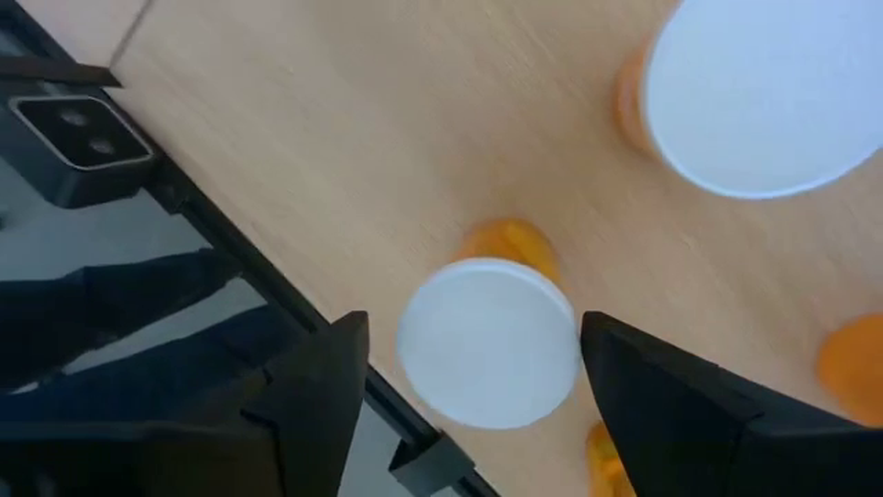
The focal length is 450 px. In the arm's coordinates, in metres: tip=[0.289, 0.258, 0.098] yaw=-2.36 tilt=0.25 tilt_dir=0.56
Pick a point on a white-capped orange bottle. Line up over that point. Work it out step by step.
White-capped orange bottle: pixel (486, 343)
Where the gripper would land: (481, 328)
Gap right in the picture ≈ 0.003 m
Gap up in the picture ≈ 0.004 m
Picture right, in the arm's axes = (cos(yaw), sin(yaw)) = (cos(-2.36), sin(-2.36)) = (-0.710, -0.704)
Picture up, in the arm's axes = (-sin(yaw), cos(yaw)) = (0.704, -0.710)
Move = gap right × picture right + gap up × picture up = 0.003 × (-0.710, -0.704) + 0.004 × (0.704, -0.710) = (0.001, -0.005) m
Goal = tip + move = (0.289, 0.258) + (0.001, -0.005) = (0.290, 0.253) m
Length of the move = √(0.001² + (-0.005)²) = 0.005 m
Lined up already (within 0.02 m)? 0.005 < 0.02, so yes
